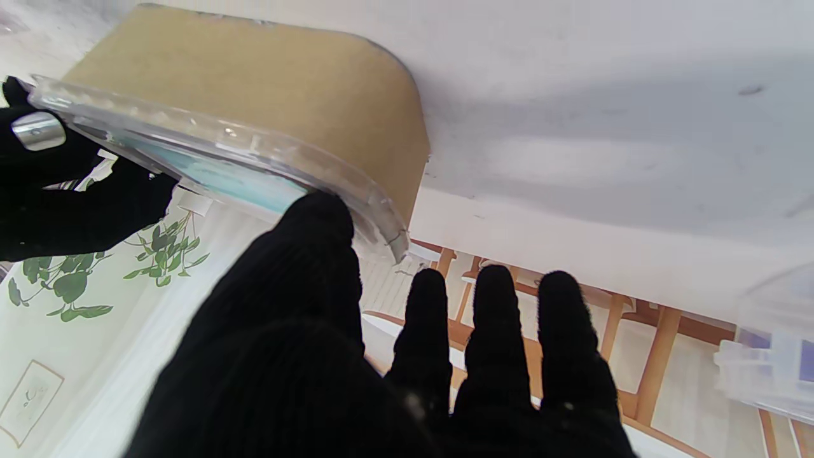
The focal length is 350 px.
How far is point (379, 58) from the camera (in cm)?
12.6
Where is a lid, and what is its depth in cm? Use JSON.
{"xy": [244, 164], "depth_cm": 12.0}
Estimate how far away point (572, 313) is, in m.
0.118
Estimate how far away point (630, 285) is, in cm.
27.6
